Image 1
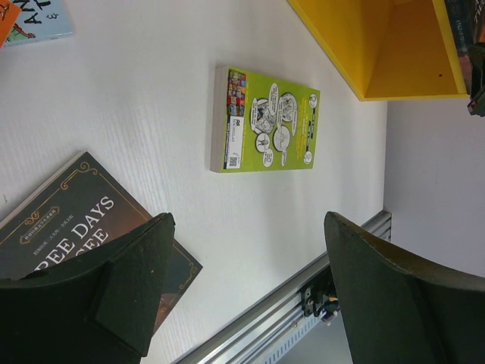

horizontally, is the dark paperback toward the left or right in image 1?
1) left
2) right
1
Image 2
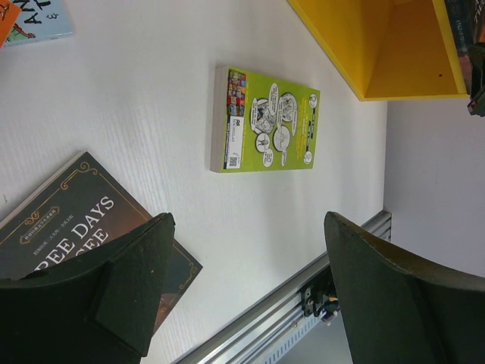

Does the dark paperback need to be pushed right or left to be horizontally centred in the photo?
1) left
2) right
2
